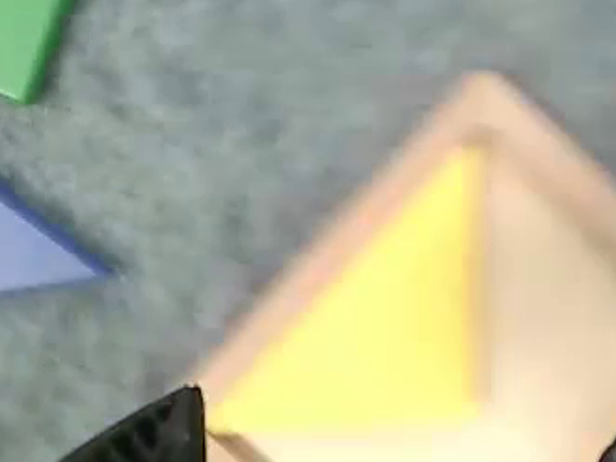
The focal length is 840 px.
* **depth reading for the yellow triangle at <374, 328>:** 215 mm
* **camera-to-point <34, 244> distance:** 211 mm
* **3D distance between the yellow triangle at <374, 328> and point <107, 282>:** 71 mm
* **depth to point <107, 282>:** 219 mm
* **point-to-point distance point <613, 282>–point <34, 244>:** 147 mm
